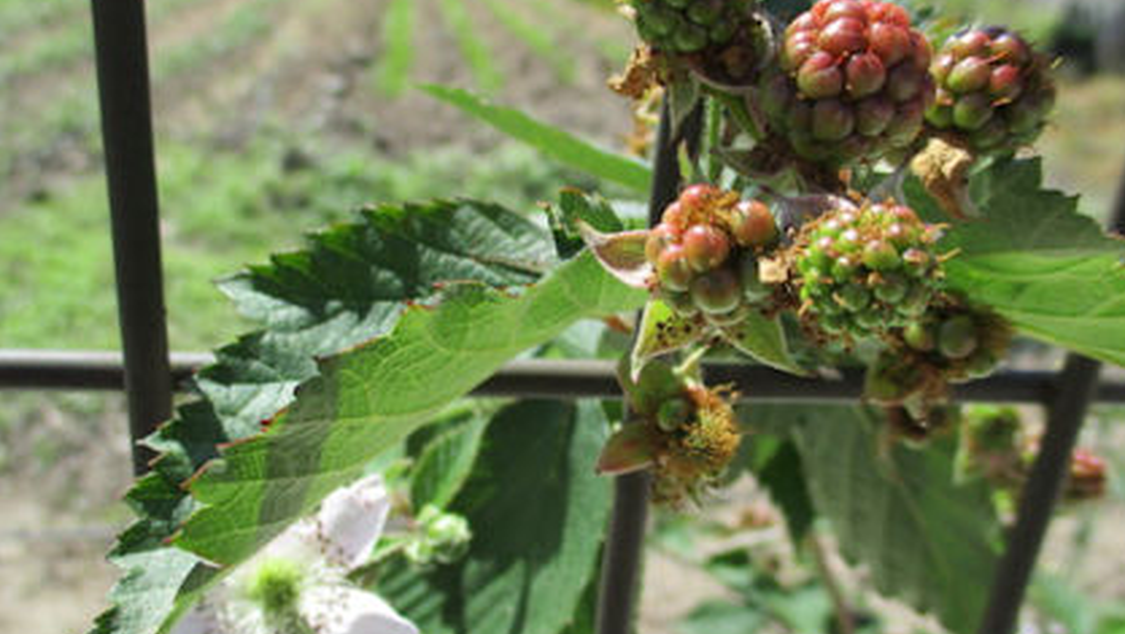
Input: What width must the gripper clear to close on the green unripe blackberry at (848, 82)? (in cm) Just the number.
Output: 1.5
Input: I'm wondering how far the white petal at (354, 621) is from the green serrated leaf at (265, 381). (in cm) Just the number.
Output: 3.3
